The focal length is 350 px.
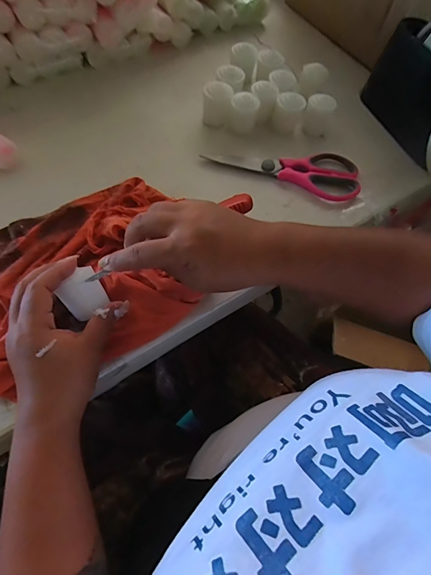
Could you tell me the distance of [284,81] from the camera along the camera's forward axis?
0.49 metres

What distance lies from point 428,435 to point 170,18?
621mm

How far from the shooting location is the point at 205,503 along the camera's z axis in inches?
9.55

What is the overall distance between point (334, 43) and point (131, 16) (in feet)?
1.22

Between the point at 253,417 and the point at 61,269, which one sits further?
the point at 253,417

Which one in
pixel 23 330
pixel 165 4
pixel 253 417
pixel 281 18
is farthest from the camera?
pixel 281 18

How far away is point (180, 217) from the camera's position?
10.84 inches

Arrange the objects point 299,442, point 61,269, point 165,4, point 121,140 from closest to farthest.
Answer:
point 299,442
point 61,269
point 121,140
point 165,4

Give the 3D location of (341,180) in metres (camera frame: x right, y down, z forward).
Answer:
(0.163, -0.137, 0.452)

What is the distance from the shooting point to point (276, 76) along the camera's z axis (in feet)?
1.59

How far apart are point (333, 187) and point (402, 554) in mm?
384

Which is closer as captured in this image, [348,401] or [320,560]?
[320,560]

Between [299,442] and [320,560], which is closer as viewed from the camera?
[320,560]

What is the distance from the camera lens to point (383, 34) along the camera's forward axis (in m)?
0.54

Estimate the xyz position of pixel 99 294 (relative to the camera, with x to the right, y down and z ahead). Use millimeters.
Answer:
(-107, 6, 322)

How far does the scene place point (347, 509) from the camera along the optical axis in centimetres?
19.4

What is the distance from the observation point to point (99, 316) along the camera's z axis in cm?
30.7

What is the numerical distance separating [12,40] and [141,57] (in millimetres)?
180

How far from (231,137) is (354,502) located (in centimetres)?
45.1

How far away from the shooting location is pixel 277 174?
0.46 m

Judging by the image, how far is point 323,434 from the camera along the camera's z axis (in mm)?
229

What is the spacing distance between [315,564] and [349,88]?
620 millimetres

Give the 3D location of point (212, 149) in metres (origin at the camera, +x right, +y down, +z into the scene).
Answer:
(-0.004, -0.183, 0.468)
